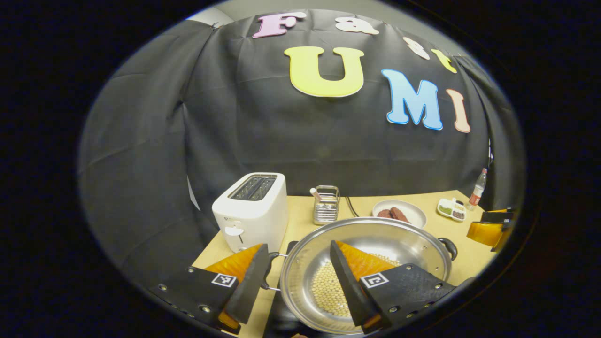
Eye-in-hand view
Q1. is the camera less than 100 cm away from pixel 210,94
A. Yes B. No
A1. A.

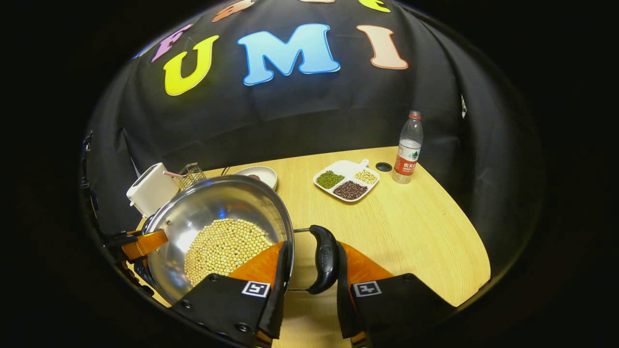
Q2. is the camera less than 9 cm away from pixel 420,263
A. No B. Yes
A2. A.

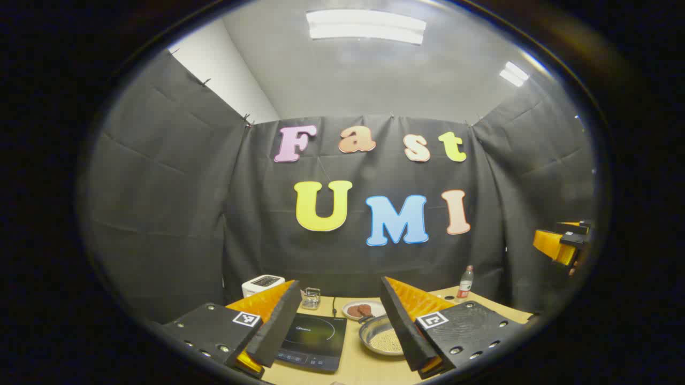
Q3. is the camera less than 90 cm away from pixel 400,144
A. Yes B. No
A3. B.

